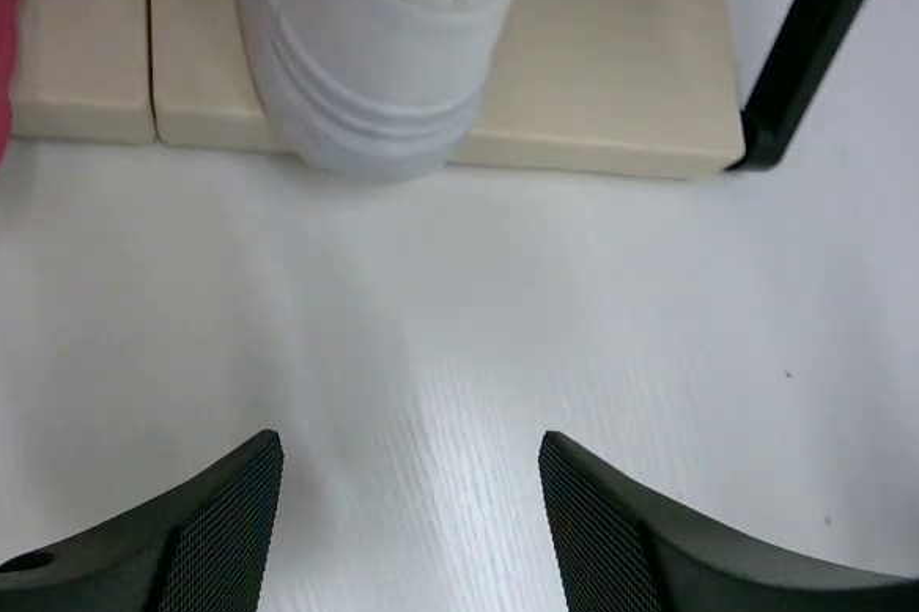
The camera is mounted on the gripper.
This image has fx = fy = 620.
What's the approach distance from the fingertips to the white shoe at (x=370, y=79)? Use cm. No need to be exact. around 9 cm
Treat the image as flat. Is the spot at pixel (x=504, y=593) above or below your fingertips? below
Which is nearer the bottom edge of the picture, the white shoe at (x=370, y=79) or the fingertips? the fingertips
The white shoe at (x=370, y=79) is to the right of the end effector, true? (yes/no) no
